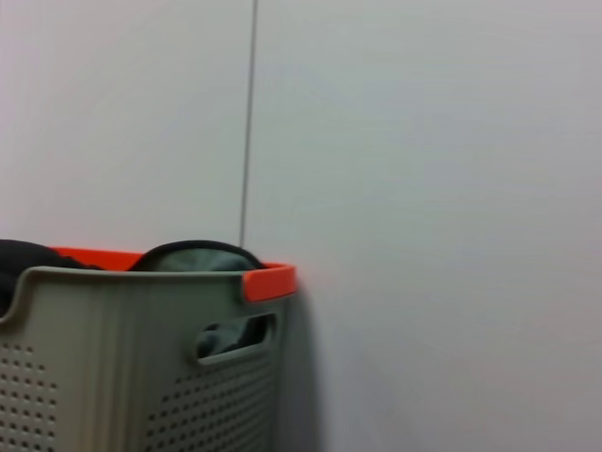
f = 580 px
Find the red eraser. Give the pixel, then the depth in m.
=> red eraser not found
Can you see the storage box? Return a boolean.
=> true
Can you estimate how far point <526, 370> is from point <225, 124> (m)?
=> 0.383 m
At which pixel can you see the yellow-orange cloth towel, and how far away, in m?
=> not in frame
